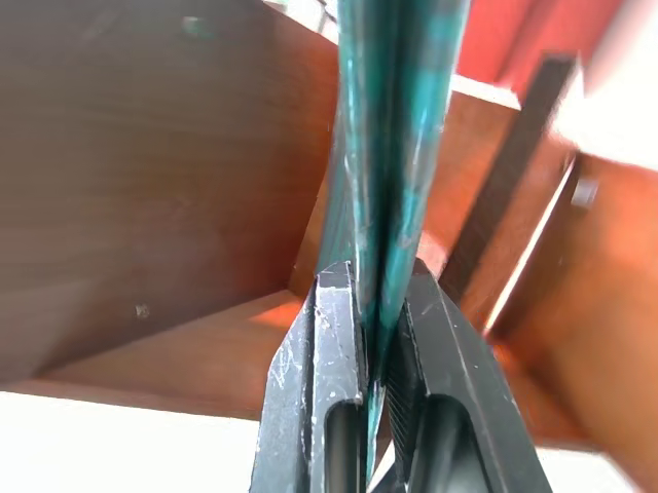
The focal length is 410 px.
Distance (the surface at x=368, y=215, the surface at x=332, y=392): 0.03 meters
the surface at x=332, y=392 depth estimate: 0.06 meters
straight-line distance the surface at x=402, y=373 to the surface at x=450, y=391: 0.01 meters
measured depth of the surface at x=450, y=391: 0.06 meters
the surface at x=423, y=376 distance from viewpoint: 0.06 meters
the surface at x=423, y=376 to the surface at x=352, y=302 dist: 0.02 meters
